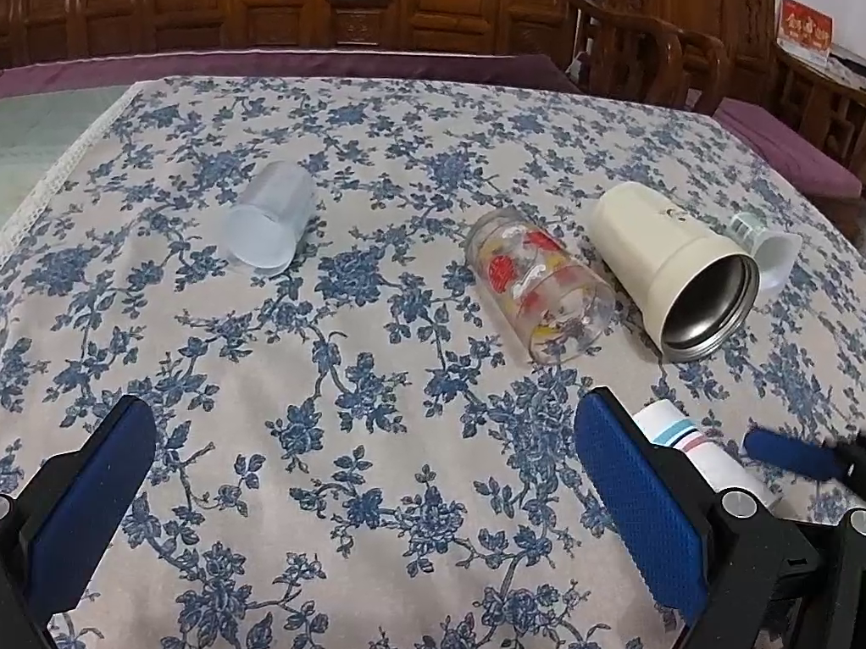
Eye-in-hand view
width of the frosted cup located at (266,222)? around 0.052 metres
Need to know how long the frosted cup located at (266,222) is before moving on. around 0.087 metres
At what distance from the camera does the frosted cup located at (266,222) appear? around 0.358 metres
